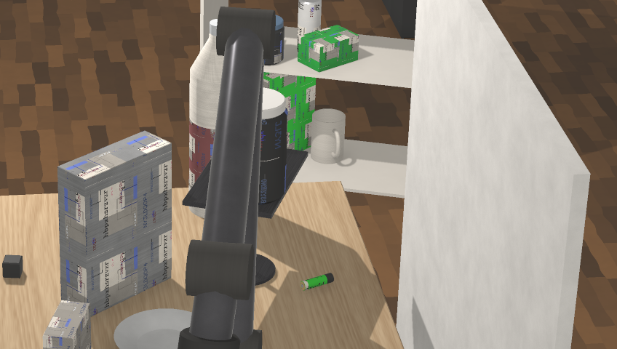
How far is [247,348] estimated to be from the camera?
8.018ft

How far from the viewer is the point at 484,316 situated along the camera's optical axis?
2.69m

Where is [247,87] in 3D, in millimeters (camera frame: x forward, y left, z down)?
(2225, 70, -99)

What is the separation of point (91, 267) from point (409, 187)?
2.117 ft

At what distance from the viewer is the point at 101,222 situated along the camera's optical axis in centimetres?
269.5

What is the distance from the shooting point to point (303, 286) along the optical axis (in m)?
2.83

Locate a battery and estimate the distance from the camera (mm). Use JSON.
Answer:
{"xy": [316, 281], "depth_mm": 2833}

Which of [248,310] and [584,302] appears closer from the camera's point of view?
[248,310]

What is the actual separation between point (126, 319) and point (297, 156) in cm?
36.1

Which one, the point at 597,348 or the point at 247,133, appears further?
the point at 597,348

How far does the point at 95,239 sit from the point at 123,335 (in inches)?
5.45

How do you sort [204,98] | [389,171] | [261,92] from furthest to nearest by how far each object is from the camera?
[389,171]
[204,98]
[261,92]

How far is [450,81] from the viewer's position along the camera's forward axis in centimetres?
283.7

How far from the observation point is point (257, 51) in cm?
228.1

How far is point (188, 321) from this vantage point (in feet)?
8.93

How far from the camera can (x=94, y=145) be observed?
473.2 centimetres

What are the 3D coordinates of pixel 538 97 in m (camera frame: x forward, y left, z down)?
(2.432, -0.286, -0.096)

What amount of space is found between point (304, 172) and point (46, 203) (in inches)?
64.34
